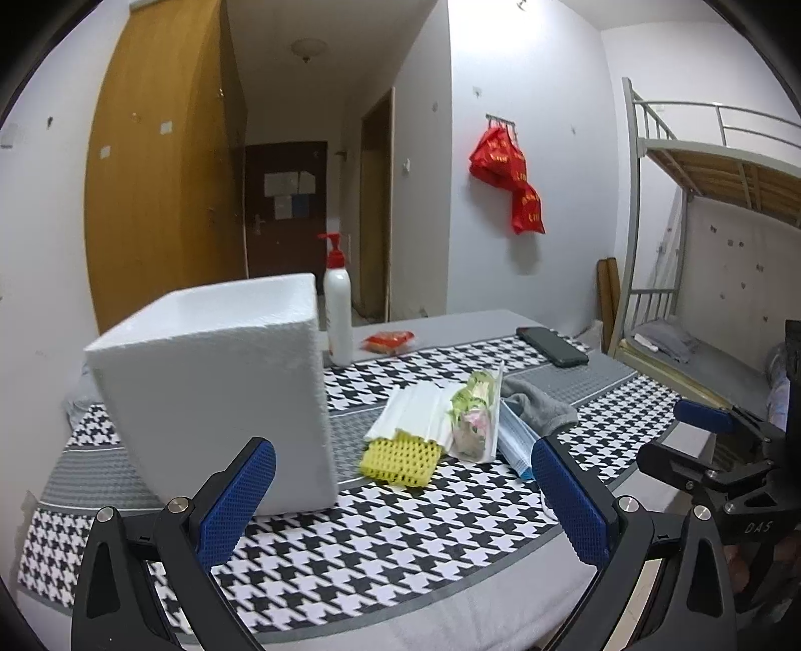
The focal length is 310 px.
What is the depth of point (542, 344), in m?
0.529
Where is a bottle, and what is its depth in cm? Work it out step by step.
Location: (338, 281)
Edge pixels: (332, 233), (343, 366)
Apparent span = sqrt((343 - 332)^2 + (366 - 233)^2) = 133 px
Physical span ≈ 19.8 cm
Depth = focal length * physical span / apparent span = 310 * 19.8 / 133 = 46.2 cm
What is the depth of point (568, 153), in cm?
149.9
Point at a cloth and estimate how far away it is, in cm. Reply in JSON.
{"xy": [549, 416], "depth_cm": 26.8}
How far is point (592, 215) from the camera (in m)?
1.760
